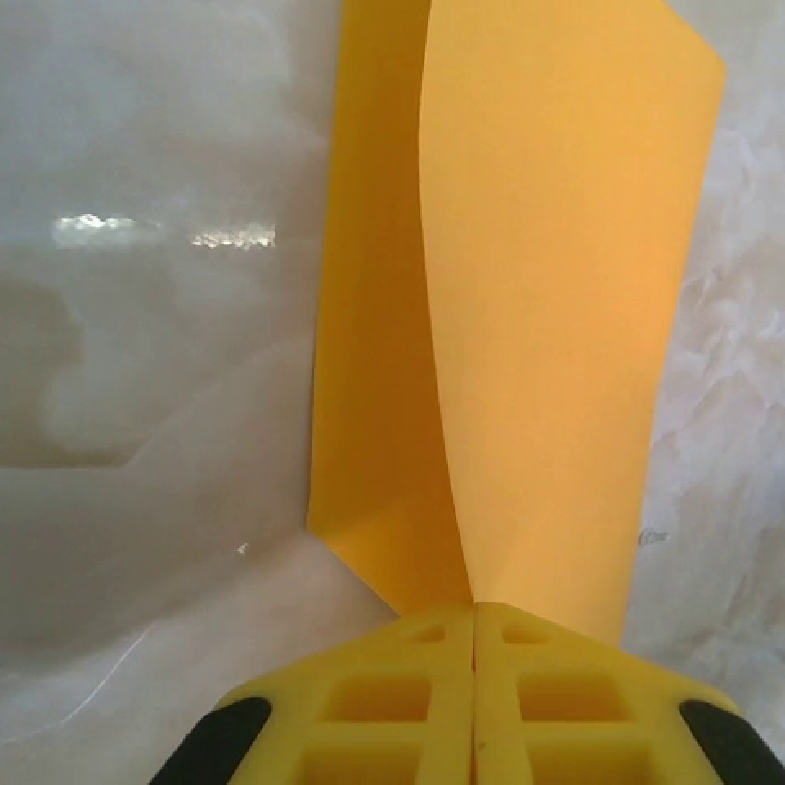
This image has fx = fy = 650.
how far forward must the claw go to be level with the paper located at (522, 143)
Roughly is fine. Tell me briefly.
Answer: 4 cm forward.
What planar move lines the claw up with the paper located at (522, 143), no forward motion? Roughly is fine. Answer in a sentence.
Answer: Move 1 cm right and 6 cm up to align with the paper located at (522, 143).
